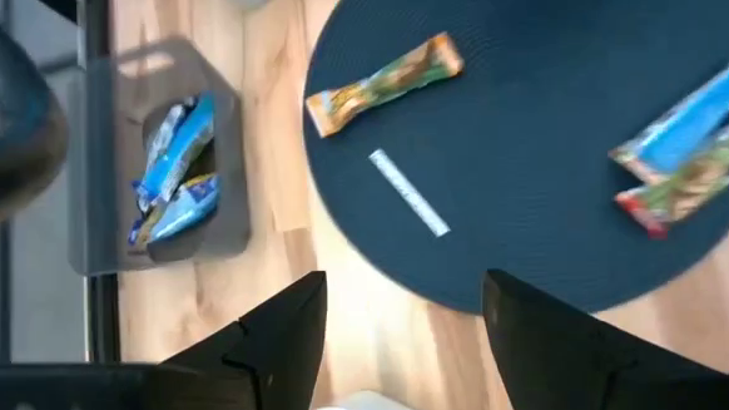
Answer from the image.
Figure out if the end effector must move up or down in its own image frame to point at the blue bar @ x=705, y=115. The gripper should go up.
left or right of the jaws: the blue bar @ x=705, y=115 Confirmed: right.
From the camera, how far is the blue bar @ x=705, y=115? 0.294 metres from the camera.
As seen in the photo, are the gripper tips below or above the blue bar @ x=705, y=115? The gripper tips appear below the blue bar @ x=705, y=115 in the photo.
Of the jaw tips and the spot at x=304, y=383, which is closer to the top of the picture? The jaw tips are closer to the top edge than the spot at x=304, y=383.
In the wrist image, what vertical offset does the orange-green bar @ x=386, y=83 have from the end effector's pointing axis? Go 0.046 metres up.
